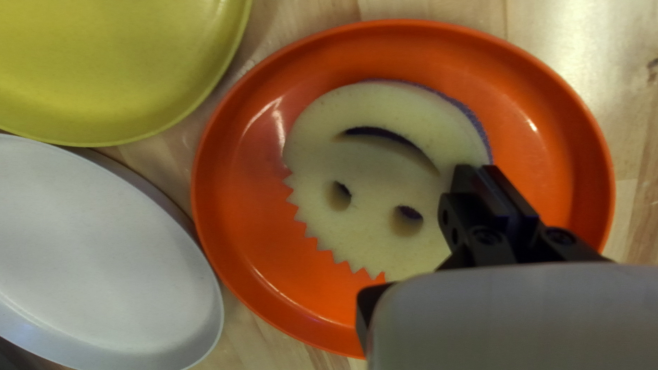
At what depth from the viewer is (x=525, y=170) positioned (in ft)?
0.713

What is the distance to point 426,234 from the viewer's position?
170 millimetres

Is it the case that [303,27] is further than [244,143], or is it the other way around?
[244,143]

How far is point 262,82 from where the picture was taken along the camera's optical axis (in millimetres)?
198

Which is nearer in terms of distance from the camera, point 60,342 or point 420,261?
point 420,261

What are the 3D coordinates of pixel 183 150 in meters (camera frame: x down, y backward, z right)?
(-0.029, -0.242, -0.095)

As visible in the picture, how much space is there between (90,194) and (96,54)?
104 millimetres

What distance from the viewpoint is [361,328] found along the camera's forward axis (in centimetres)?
9.7

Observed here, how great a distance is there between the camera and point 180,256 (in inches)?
11.36

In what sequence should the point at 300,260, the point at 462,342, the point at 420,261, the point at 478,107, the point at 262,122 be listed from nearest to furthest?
the point at 462,342
the point at 420,261
the point at 478,107
the point at 262,122
the point at 300,260

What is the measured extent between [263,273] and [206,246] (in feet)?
0.180

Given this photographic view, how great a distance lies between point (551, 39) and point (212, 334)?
0.314 meters

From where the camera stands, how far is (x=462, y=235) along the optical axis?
4.89 inches

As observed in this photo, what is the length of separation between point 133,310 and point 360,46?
0.299 m

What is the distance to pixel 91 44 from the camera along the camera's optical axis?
0.208m

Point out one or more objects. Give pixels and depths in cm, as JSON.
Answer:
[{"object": "sponge", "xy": [384, 157], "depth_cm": 16.1}]

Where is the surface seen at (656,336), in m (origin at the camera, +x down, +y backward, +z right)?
(0.025, -0.064, 0.058)

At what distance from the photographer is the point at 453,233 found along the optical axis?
0.135 metres
